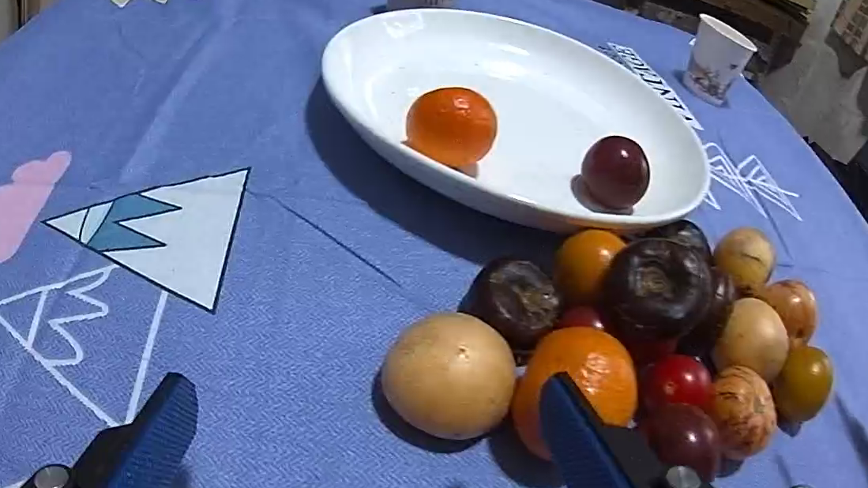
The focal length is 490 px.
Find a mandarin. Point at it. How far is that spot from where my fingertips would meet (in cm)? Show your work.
Where the fingertips would meet: at (365, 378), depth ~ 13.1 cm
Mandarin: at (451, 123), depth ~ 22.2 cm
Ahead = object depth - fingertip depth = 22.2 - 13.1 = 9.1 cm
Right of the fingertips ~ 4.0 cm
Down from the fingertips ~ -9.6 cm
Straight-line distance = sqrt(ahead**2 + right**2 + down**2) = sqrt(9.1**2 + 4.0**2 + (-9.6)**2) = 13.8 cm
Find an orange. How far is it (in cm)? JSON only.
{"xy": [591, 372], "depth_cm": 13.7}
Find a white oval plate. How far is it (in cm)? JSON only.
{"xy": [374, 64], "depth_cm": 31.8}
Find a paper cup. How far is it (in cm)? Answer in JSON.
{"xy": [718, 56], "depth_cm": 37.4}
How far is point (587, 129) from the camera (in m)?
0.311
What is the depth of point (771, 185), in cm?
31.6
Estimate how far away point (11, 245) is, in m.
0.198
